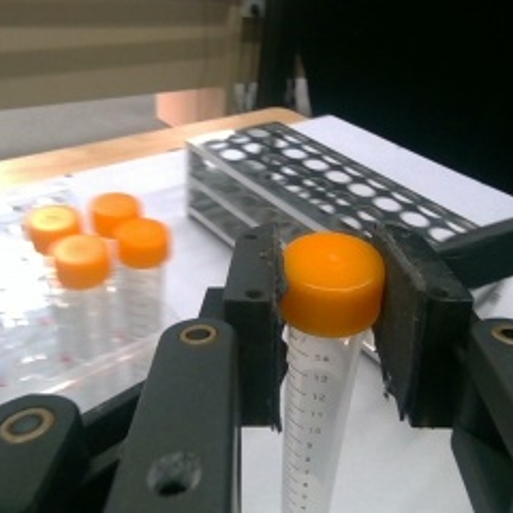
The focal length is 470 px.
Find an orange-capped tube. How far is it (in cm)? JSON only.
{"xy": [116, 208], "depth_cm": 19.0}
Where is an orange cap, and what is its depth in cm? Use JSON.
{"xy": [140, 234], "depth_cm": 17.8}
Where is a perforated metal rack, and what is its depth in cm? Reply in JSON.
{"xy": [270, 176], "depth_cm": 33.9}
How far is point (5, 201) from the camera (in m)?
0.27
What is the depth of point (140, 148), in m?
0.56
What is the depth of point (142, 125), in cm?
223.9
